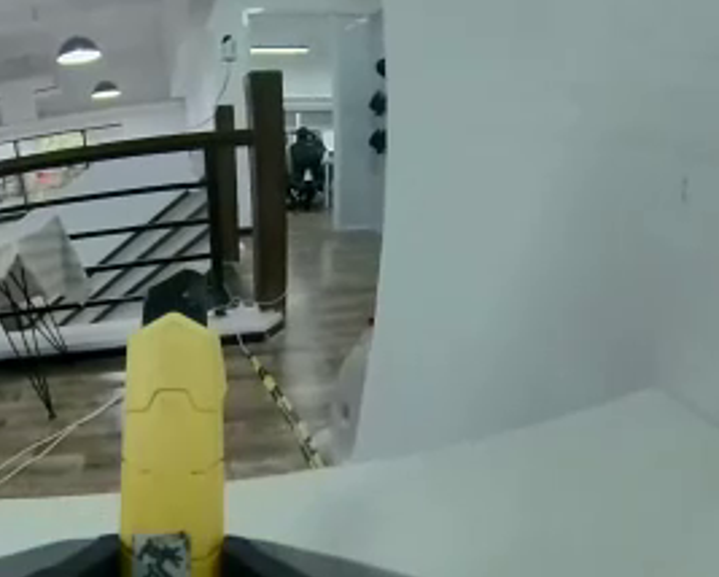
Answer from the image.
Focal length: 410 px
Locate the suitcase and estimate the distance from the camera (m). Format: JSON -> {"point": null, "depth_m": null}
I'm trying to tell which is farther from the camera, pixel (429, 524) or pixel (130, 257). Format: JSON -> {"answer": "pixel (130, 257)"}
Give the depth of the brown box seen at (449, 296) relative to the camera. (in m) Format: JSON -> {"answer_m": null}
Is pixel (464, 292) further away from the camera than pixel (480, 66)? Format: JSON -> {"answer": true}
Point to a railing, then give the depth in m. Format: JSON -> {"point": [114, 176], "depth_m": 1.8}
